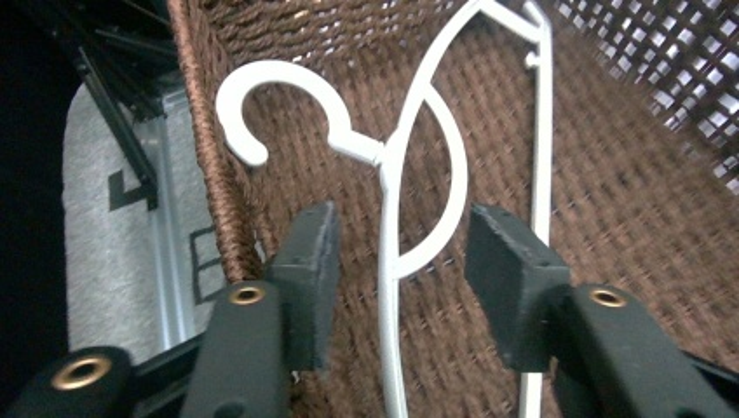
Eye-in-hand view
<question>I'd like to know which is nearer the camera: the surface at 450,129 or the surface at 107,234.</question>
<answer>The surface at 450,129</answer>
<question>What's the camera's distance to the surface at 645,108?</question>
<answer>~25.4 centimetres</answer>
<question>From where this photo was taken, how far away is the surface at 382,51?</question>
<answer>~29.7 centimetres</answer>
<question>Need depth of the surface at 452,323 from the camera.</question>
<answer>~21.8 centimetres</answer>
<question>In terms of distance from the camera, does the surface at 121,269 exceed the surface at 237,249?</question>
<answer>Yep</answer>
